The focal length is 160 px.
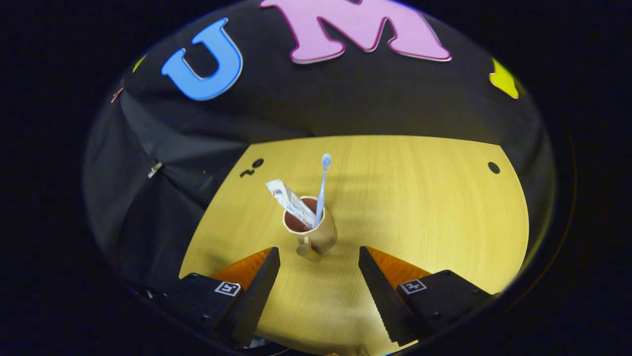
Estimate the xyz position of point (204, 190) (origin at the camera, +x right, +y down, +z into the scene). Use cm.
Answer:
(-64.7, 5.0, 75.6)

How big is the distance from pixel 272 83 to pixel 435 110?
0.442 metres

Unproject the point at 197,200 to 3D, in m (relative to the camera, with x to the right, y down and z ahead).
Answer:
(-0.718, 0.120, 0.756)

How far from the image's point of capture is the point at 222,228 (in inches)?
17.43

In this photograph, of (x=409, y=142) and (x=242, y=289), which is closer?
(x=242, y=289)

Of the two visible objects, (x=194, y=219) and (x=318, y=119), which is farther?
(x=194, y=219)

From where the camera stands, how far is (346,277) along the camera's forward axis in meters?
0.267

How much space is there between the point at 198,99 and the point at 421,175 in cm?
73.0

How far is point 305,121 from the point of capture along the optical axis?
47.1 cm

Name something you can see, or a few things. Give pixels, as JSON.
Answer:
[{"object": "cup", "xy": [318, 231]}]

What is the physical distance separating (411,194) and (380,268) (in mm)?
312

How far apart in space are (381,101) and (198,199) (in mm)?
1042

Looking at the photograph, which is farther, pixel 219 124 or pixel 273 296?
pixel 219 124

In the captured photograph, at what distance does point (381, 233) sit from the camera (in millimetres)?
308

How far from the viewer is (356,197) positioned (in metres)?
0.386

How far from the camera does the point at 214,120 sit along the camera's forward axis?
1.524 ft

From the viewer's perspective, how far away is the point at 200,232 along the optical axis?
45.7 cm

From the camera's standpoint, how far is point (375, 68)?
0.798 feet
